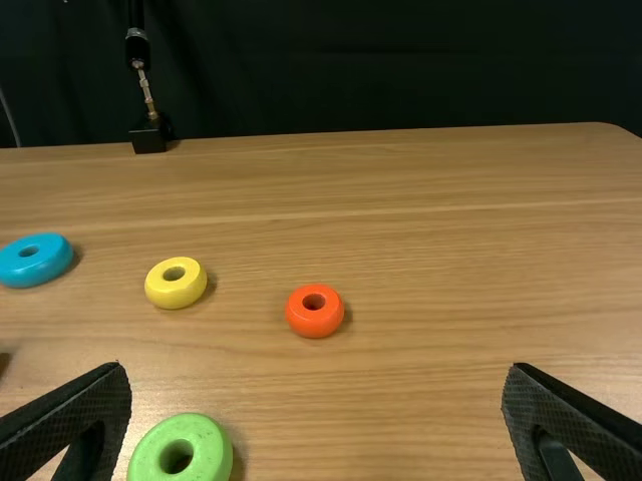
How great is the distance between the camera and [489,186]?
45.2 centimetres

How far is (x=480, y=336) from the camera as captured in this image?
28.0cm

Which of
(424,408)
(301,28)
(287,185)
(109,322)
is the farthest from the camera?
(301,28)

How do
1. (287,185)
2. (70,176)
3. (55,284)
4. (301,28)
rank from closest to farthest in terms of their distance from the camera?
(55,284)
(287,185)
(70,176)
(301,28)

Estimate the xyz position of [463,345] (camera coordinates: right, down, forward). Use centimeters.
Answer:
(10.6, 7.3, 27.5)

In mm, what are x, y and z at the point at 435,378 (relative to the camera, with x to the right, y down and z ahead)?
(80, 90, 255)

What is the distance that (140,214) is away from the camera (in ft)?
1.417

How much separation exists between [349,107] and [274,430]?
0.547 meters

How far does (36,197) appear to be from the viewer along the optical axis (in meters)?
0.474

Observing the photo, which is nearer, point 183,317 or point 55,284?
point 183,317

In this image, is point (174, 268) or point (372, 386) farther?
point (174, 268)

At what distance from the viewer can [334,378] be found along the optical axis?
0.258 meters

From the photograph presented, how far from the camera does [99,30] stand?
606mm

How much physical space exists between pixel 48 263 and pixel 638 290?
499 mm

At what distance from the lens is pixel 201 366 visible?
26.9 centimetres

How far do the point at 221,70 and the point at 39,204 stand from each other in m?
0.339

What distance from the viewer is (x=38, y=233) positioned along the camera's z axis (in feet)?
1.346

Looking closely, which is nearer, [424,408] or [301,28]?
[424,408]

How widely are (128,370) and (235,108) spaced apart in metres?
0.506

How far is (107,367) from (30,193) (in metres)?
0.507

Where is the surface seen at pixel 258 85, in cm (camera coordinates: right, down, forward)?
(-9.3, -25.9, 64.0)

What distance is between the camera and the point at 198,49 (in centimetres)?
61.4

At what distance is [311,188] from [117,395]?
38.9cm
